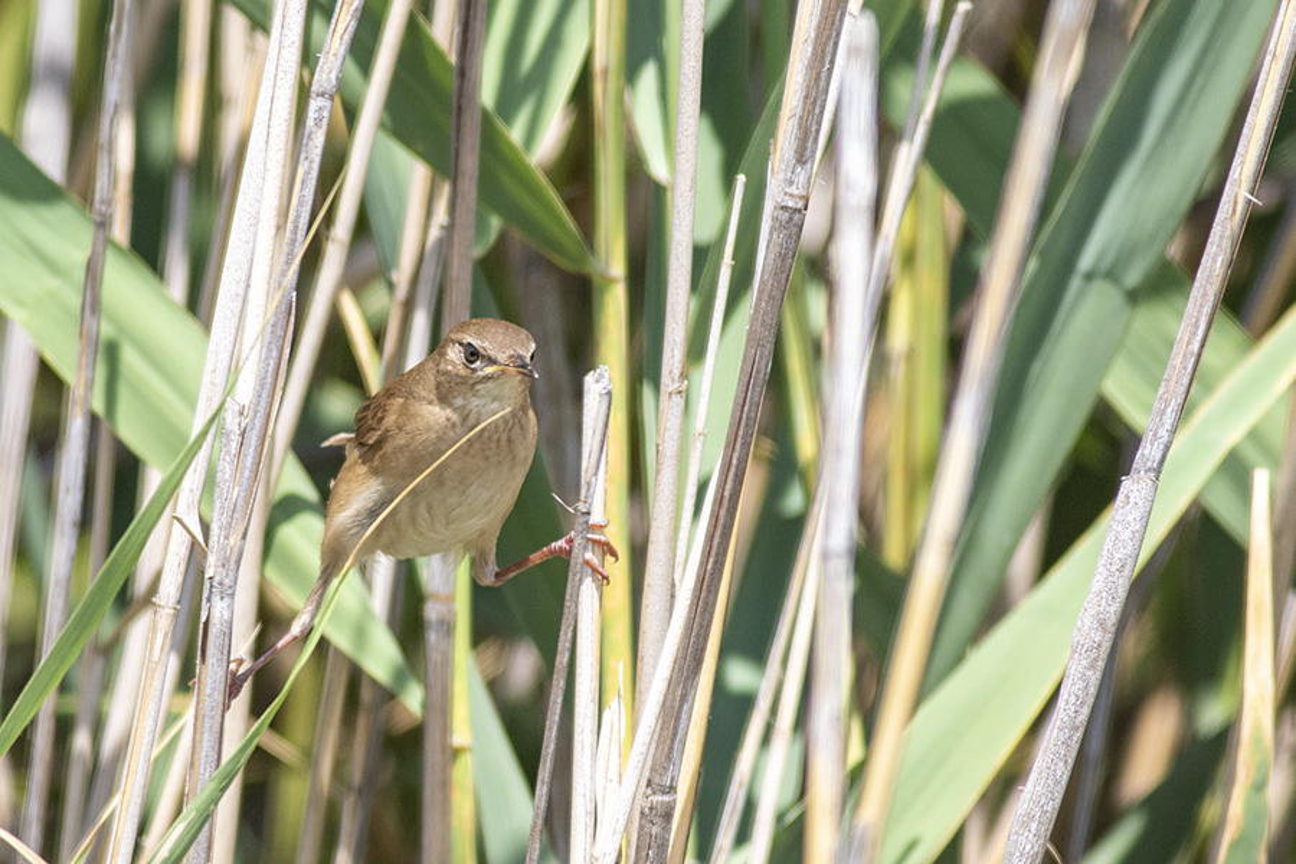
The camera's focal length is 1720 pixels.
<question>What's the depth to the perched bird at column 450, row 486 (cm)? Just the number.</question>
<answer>41.9</answer>
